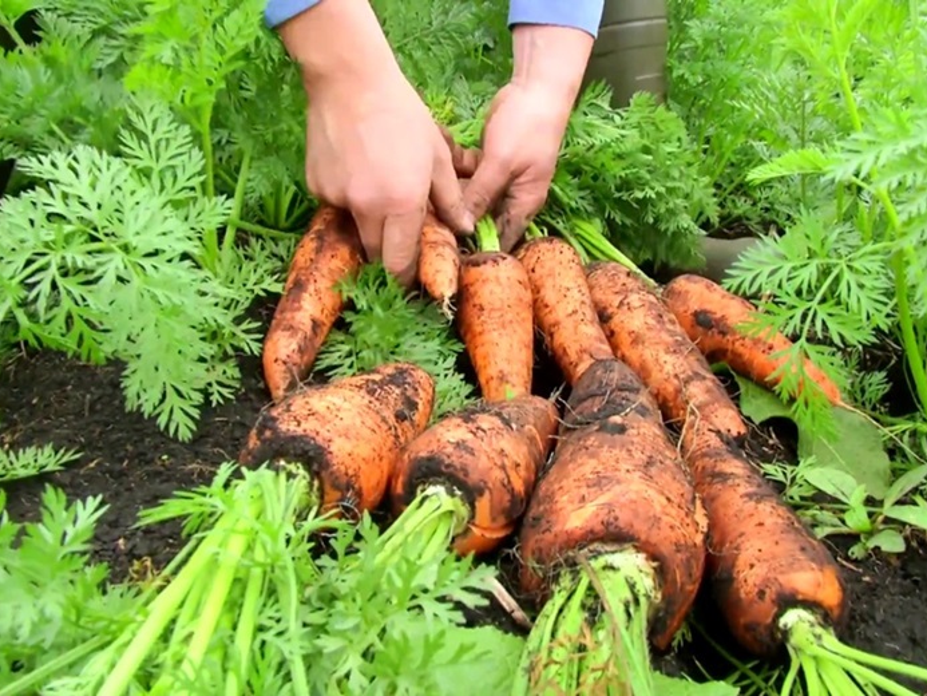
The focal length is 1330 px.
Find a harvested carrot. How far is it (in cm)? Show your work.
Location: (347, 431)
Edge pixels: (241, 463), (435, 398)
Size in the image = √((435 − 241)² + (463 − 398)²) = 205 px
Real size ≈ 10.5 cm
Distance = focal length × real size / size in the image = 1330 × 10.5 / 205 = 68.1 cm
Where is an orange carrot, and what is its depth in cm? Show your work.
Location: (757, 546)
Edge pixels: (698, 428), (781, 645)
Size in the image = √((781 − 698)² + (645 − 428)²) = 232 px
Real size ≈ 11.5 cm
Distance = focal length × real size / size in the image = 1330 × 11.5 / 232 = 65.9 cm
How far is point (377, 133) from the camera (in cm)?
76.3
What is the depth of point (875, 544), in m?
0.684
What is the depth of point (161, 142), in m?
0.754
